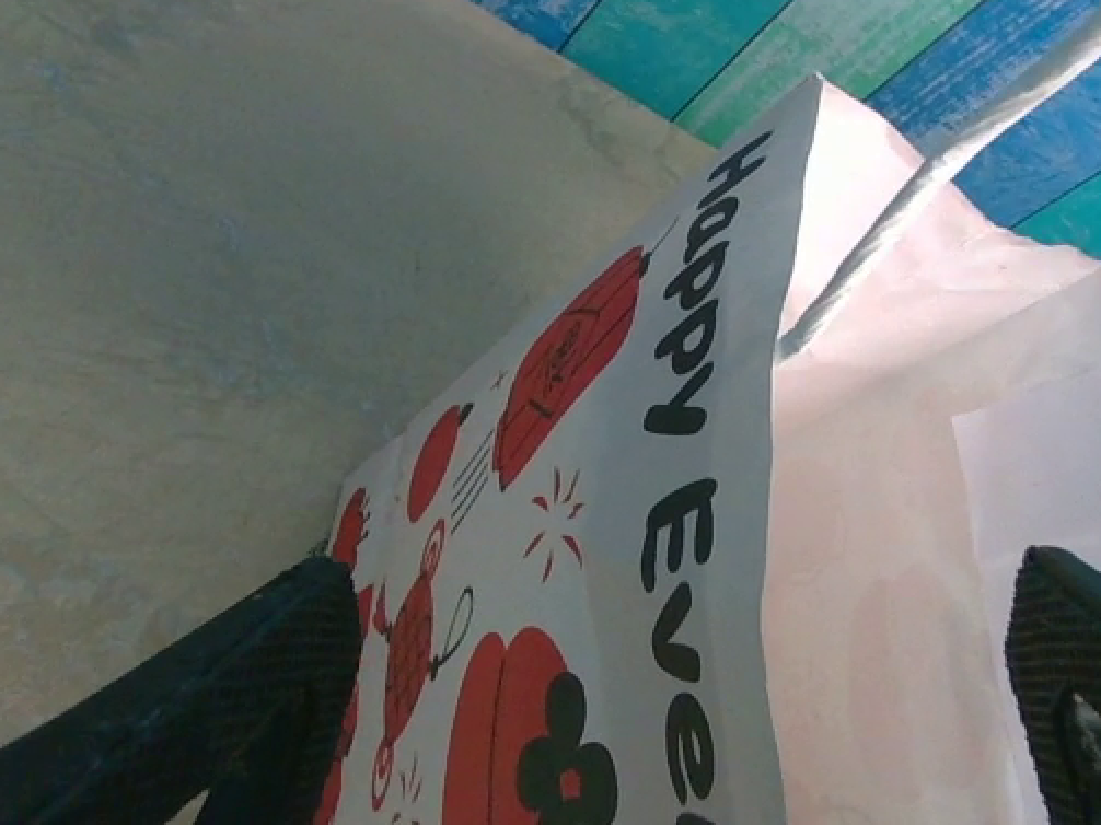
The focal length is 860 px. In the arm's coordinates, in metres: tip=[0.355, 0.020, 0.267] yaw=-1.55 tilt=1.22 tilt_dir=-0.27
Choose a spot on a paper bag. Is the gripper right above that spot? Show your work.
Paper bag: pixel (677, 574)
Spot straight below the gripper: (174, 813)
Gap right in the picture ≈ 0.013 m
Gap up in the picture ≈ 0.011 m
Picture right, in the arm's axes = (cos(yaw), sin(yaw)) = (cos(-1.55), sin(-1.55)) = (0.021, -1.000)
Picture up, in the arm's axes = (-sin(yaw), cos(yaw)) = (1.000, 0.021)
Move = gap right × picture right + gap up × picture up = 0.013 × (0.021, -1.000) + 0.011 × (1.000, 0.021) = (0.011, -0.013) m
New position = tip + move = (0.355, 0.020) + (0.011, -0.013) = (0.366, 0.007) m
Length of the move = √(0.011² + (-0.013)²) = 0.017 m
Lined up (within 0.02 m)? 0.017 < 0.02, so yes
